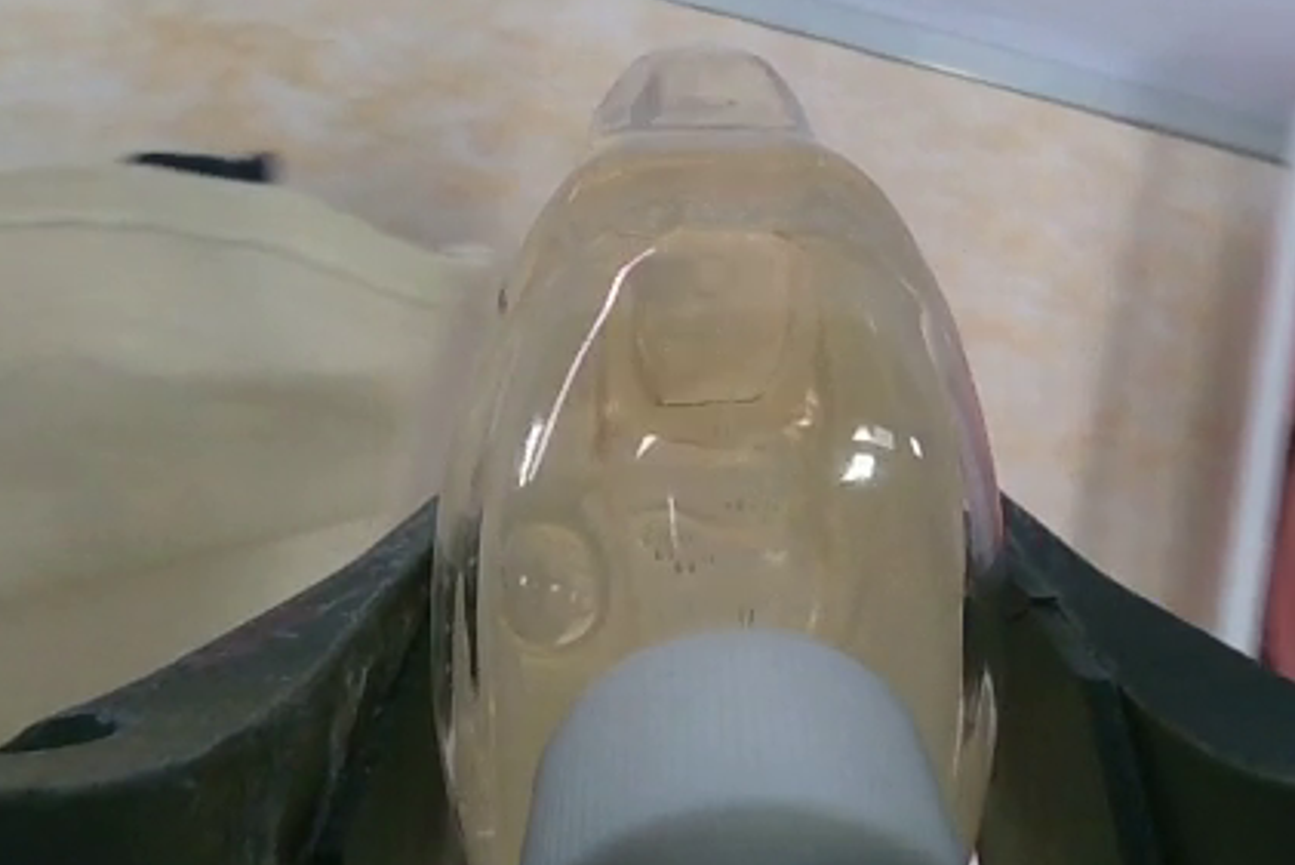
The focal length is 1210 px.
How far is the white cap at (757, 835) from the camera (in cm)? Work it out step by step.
Actual size ~ 2.9 cm
Edge pixels: (527, 835), (952, 835)
Apparent size = 952 - 527 = 425 px
Distance = focal length * actual size / apparent size = 1210 * 2.9 / 425 = 8.3 cm
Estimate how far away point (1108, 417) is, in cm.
58.1
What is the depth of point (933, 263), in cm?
58.8
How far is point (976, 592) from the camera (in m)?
0.12
